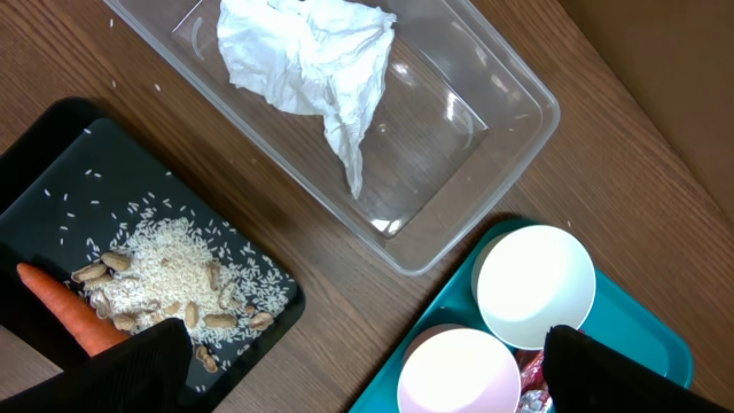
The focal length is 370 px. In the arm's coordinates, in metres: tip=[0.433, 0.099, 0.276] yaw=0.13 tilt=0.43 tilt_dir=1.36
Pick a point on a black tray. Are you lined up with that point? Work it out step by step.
Black tray: at (69, 172)
Going straight down, the gripper lands at: (325, 227)
Error right in the image ≈ -0.233 m
Error up in the image ≈ 0.051 m
Image right, in the arm's axes = (cos(yaw), sin(yaw)) = (cos(0.13), sin(0.13)) = (0.992, 0.130)
Image up, in the arm's axes = (-sin(yaw), cos(yaw)) = (-0.130, 0.992)
Move = error right × image right + error up × image up = -0.233 × (0.992, 0.130) + 0.051 × (-0.130, 0.992) = (-0.238, 0.020) m
Target = tip + move = (0.433, 0.099) + (-0.238, 0.020) = (0.195, 0.119) m
Length of the move = √((-0.238)² + 0.020²) = 0.239 m
Lined up (within 0.02 m)? 0.239 ≥ 0.02, so no
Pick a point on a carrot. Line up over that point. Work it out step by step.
Carrot: at (73, 312)
Going straight down, the gripper lands at: (325, 227)
Error right in the image ≈ -0.222 m
Error up in the image ≈ -0.074 m
Image right, in the arm's axes = (cos(yaw), sin(yaw)) = (cos(0.13), sin(0.13)) = (0.992, 0.130)
Image up, in the arm's axes = (-sin(yaw), cos(yaw)) = (-0.130, 0.992)
Move = error right × image right + error up × image up = -0.222 × (0.992, 0.130) + (-0.074) × (-0.130, 0.992) = (-0.211, -0.102) m
Target = tip + move = (0.433, 0.099) + (-0.211, -0.102) = (0.222, -0.003) m
Length of the move = √((-0.211)² + (-0.102)²) = 0.234 m
Already lined up (within 0.02 m)? 0.234 ≥ 0.02, so no
